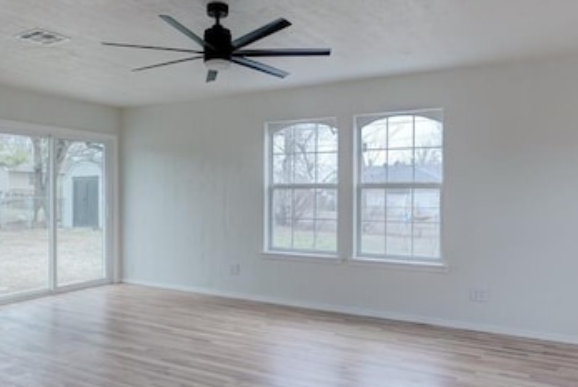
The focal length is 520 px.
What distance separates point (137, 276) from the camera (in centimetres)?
745

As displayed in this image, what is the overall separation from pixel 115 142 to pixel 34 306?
2.66 metres

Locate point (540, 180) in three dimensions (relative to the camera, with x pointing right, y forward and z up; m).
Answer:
(2.31, 5.00, 0.11)

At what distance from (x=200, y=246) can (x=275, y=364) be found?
10.3 feet

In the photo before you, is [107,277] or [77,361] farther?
[107,277]

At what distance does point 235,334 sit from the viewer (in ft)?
16.1

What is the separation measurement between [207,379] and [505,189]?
3330mm

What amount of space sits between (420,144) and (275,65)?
1748 millimetres

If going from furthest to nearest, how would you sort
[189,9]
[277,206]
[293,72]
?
[277,206], [293,72], [189,9]

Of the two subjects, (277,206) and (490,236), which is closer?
(490,236)

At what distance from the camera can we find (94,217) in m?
7.28

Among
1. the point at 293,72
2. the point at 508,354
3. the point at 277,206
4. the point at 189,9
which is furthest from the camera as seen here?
the point at 277,206

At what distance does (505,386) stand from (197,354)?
2329 mm

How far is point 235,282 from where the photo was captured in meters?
6.64

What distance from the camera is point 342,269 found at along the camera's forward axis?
5.92m

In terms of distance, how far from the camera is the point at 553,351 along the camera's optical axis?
459 cm

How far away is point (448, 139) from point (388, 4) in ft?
7.13

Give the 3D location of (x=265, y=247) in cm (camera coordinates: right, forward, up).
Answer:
(-31, 646, -68)

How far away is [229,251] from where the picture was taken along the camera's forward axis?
6687mm

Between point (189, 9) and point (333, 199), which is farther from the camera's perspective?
point (333, 199)

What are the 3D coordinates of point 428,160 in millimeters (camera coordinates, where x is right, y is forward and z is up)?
(1444, 5567, 334)

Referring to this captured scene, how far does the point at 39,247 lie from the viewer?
6.42 metres

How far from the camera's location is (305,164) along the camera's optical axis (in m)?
6.30
